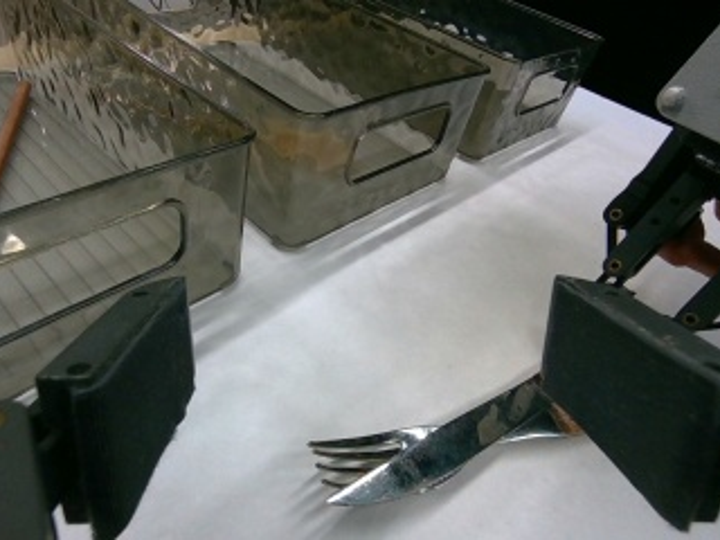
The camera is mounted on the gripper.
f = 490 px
Query: the depth at the flat blade at (444, 442) in mm? A rough figure will do. Return JSON.
Result: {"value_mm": 181}
Query: How far is the surface at (579, 498) from me, looking through this camera in mm? A rough figure will do. Return JSON.
Result: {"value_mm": 186}
Query: From this vantage point, how far off is the surface at (201, 113) in mm? A rough figure will do. Return JSON.
Result: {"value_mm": 198}
Query: What's the distance to the surface at (570, 176) from the camera position in mm? A rough figure will do. Return JSON.
Result: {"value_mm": 385}
Query: Please compare the surface at (561, 174) and the surface at (120, 336) and say which is nearer to the camera. Return JSON.
Result: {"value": "surface at (120, 336)"}
Query: How far away from the viewer does the surface at (707, 511) sit in mm? A rough figure will do. Return JSON.
Result: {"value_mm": 70}
Query: Looking at this photo, what's the depth of the surface at (39, 415) in mm? A rough figure will do. Return JSON.
Result: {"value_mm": 64}
